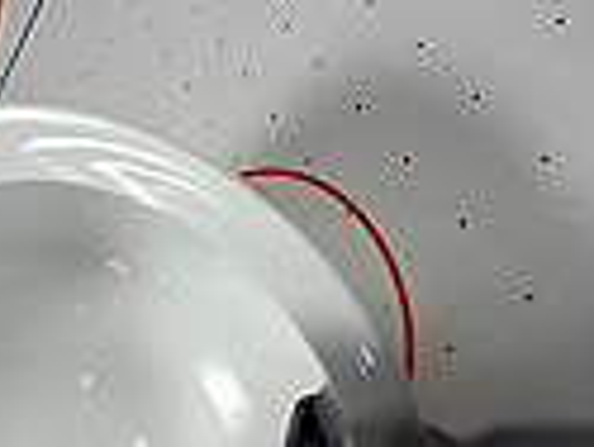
Seen from the camera, of the point at (358, 92) and the point at (358, 330) the further one is the point at (358, 92).
Seen from the camera, of the point at (387, 311) and the point at (64, 378) the further one is the point at (64, 378).
Seen from the camera, of the point at (472, 192) and the white bowl at (102, 297) the further one is the white bowl at (102, 297).
The camera is separated from the point at (396, 340) by 129 millimeters.
From the lens, the point at (87, 268) is about 137 millimeters away.
From the white bowl at (102, 297) to the point at (87, 268) it is 12 millimeters.
From the point at (472, 192) to the point at (358, 330) it is 59 millimeters.
